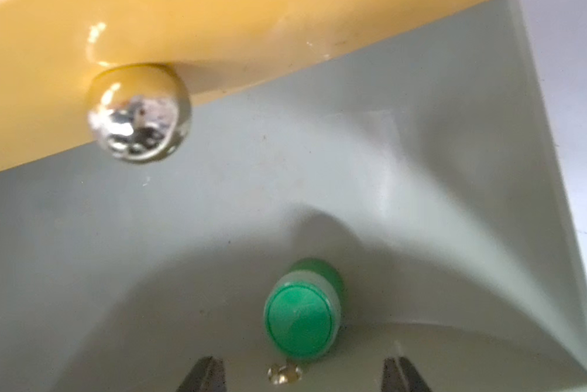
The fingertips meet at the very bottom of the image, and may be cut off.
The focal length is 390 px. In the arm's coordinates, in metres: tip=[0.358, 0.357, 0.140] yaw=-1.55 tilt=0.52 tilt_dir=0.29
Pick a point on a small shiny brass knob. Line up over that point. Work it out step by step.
Small shiny brass knob: at (139, 104)
Where the gripper would land: (329, 276)
Gap right in the image ≈ -0.032 m
Gap up in the image ≈ 0.060 m
Image right, in the arm's axes = (cos(yaw), sin(yaw)) = (cos(-1.55), sin(-1.55)) = (0.021, -1.000)
Image up, in the arm's axes = (-sin(yaw), cos(yaw)) = (1.000, 0.021)
Move = gap right * image right + gap up * image up = -0.032 * (0.021, -1.000) + 0.060 * (1.000, 0.021) = (0.059, 0.033) m
Goal = tip + move = (0.358, 0.357) + (0.059, 0.033) = (0.417, 0.390) m
Distance to move = sqrt(0.059^2 + 0.033^2) = 0.068 m
Lined up before moving (within 0.02 m)? 0.068 >= 0.02, so no
